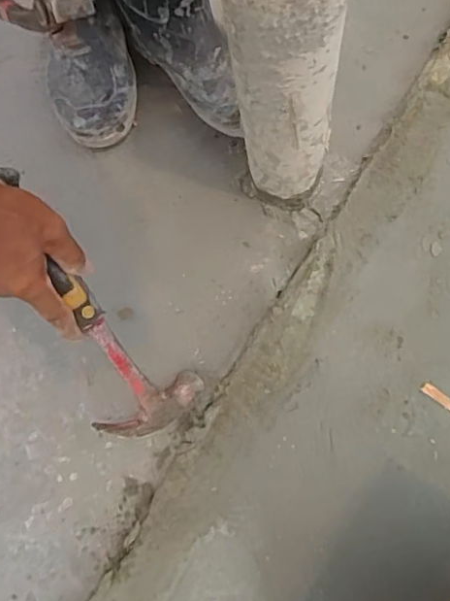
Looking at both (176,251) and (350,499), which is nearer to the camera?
(350,499)

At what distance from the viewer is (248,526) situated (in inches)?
20.51

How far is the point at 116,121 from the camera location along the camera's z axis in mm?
581

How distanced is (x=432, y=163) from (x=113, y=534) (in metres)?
0.488

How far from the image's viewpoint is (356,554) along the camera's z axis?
0.513 meters

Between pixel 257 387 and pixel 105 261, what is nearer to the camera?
pixel 257 387

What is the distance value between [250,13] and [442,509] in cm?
45.3

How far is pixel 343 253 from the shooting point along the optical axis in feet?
1.798

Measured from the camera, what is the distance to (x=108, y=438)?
56.3 centimetres

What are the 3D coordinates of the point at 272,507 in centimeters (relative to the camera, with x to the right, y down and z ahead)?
(4.4, 18.7, 52.3)

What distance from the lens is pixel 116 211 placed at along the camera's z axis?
23.70 inches

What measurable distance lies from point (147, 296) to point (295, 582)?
30.2 centimetres

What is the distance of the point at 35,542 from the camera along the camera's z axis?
552 mm

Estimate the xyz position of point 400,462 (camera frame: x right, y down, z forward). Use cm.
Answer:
(16.4, 14.9, 52.2)

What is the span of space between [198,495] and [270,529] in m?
0.072

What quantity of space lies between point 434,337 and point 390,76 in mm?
310

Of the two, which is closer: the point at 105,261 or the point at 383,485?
the point at 383,485

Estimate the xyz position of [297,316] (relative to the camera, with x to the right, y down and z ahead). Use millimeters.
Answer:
(72, 14, 543)

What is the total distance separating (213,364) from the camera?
22.35 inches

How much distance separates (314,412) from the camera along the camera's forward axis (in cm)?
53.4

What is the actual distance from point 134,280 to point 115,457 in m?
0.179
